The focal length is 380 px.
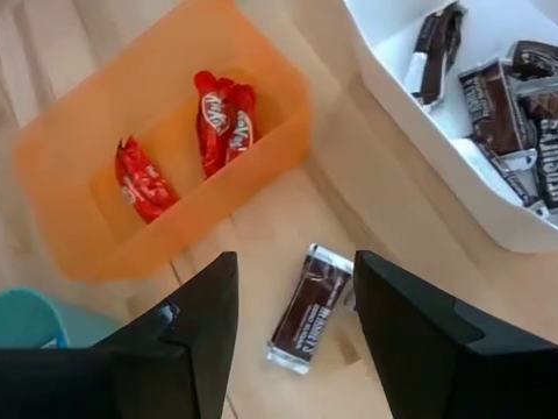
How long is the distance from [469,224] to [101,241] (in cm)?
25.6

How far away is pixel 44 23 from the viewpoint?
384 millimetres

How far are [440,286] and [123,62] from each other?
9.96 inches

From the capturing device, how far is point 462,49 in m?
0.264

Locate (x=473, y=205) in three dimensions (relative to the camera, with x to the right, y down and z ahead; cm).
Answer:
(11.3, -0.2, 22.1)

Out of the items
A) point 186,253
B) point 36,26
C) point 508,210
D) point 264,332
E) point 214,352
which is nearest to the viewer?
point 214,352

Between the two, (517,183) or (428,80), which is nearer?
(517,183)

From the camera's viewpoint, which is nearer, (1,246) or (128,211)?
(128,211)

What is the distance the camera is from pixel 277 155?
23.7 cm

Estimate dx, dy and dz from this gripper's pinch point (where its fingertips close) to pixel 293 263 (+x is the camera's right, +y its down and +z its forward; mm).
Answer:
(2, 18, 144)

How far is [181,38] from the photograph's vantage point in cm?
26.1

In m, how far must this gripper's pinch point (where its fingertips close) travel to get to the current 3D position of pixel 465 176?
0.138

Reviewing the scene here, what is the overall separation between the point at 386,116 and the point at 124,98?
19.2 cm

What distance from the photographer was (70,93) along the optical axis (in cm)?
25.2

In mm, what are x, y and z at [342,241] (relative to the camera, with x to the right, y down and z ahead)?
(42, 21, 251)

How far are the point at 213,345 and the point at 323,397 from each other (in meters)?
0.184

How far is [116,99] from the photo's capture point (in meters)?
0.275

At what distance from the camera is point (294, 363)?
228 millimetres

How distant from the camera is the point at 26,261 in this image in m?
0.305

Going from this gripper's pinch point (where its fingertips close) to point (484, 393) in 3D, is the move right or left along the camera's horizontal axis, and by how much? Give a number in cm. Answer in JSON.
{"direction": "right", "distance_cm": 2.2}

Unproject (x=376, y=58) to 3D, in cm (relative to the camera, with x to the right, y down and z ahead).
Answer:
(5.6, -8.7, 21.8)

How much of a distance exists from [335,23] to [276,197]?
0.150 metres

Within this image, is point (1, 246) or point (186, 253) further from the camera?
point (1, 246)

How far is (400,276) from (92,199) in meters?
0.280

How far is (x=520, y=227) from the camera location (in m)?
0.181

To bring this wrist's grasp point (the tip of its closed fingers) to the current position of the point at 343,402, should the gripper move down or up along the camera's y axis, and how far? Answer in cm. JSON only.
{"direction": "down", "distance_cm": 9.6}

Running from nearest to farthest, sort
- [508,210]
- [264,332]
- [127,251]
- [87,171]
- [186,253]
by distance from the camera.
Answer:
1. [508,210]
2. [127,251]
3. [264,332]
4. [186,253]
5. [87,171]
